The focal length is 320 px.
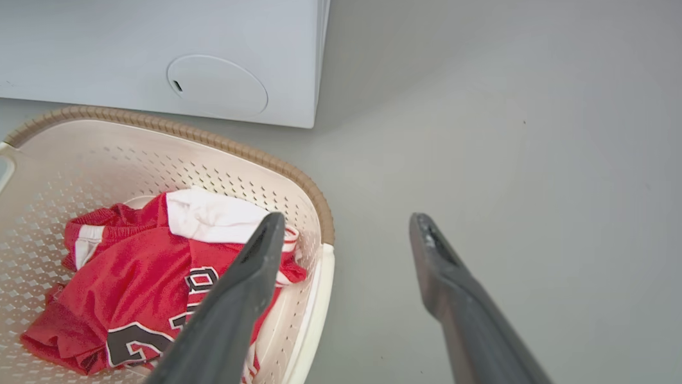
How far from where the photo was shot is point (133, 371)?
303 mm

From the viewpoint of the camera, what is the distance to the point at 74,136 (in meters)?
0.307

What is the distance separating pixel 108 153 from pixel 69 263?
130 mm

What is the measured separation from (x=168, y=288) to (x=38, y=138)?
18.9 cm

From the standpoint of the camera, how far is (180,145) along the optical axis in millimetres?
311

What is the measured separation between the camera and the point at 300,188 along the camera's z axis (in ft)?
0.963

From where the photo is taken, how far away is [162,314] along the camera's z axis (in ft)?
1.021

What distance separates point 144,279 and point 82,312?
0.201 ft

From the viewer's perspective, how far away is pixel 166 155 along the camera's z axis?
331 mm

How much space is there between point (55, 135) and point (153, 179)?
3.77 inches

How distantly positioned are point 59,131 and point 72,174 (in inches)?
2.10

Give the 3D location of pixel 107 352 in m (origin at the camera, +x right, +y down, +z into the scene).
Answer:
(-0.227, 0.156, 0.294)

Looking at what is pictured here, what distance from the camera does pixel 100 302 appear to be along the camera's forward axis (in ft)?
0.973

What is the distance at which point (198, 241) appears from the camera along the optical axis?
0.351 m

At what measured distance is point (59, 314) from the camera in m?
0.299

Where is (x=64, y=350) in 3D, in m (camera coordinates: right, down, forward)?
(-0.262, 0.151, 0.283)

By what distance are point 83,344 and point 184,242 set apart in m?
0.131

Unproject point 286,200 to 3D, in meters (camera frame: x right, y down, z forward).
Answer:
(-0.055, 0.008, 0.321)
